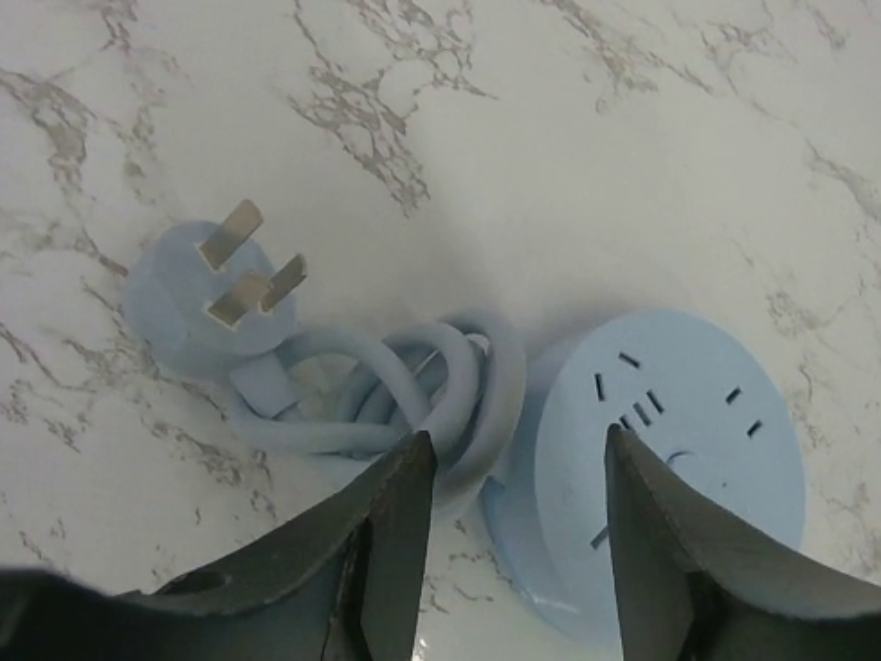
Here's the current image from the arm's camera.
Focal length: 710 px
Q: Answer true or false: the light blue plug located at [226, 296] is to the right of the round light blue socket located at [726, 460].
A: false
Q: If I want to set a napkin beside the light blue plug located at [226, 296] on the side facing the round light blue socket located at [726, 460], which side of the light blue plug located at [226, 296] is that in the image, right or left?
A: right
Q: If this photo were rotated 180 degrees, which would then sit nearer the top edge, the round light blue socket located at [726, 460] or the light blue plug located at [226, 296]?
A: the round light blue socket
